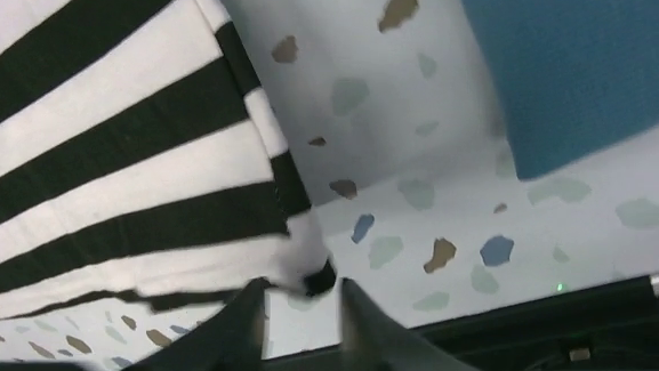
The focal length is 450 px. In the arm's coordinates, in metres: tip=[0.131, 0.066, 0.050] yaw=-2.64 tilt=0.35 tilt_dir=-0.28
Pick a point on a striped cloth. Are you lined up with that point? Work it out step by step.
Striped cloth: at (112, 161)
Spot straight below the gripper: (331, 214)
Error right in the picture ≈ -0.094 m
Error up in the picture ≈ 0.016 m
Picture right, in the arm's axes = (cos(yaw), sin(yaw)) = (cos(-2.64), sin(-2.64)) = (-0.877, -0.481)
Picture up, in the arm's axes = (-sin(yaw), cos(yaw)) = (0.481, -0.877)
Move = error right * picture right + error up * picture up = -0.094 * (-0.877, -0.481) + 0.016 * (0.481, -0.877) = (0.090, 0.031) m
Goal = tip + move = (0.131, 0.066) + (0.090, 0.031) = (0.221, 0.097) m
Distance to move = sqrt(0.090^2 + 0.031^2) = 0.095 m
Lined up (within 0.02 m)? 0.095 >= 0.02, so no
